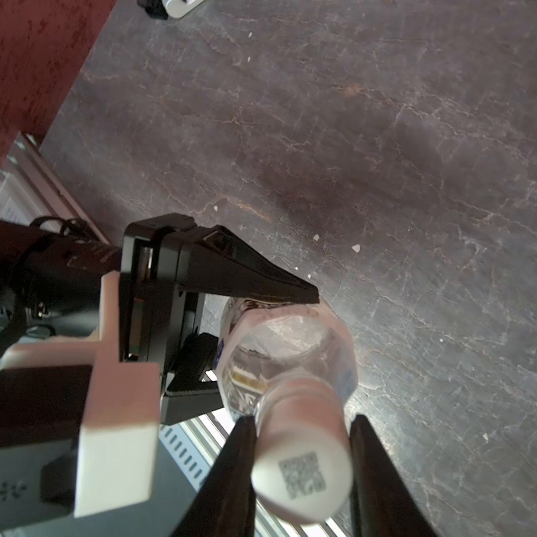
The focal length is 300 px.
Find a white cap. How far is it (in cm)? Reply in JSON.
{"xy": [301, 468], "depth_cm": 8.2}
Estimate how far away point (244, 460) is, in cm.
7.7
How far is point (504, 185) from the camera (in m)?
0.30
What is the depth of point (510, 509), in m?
0.29
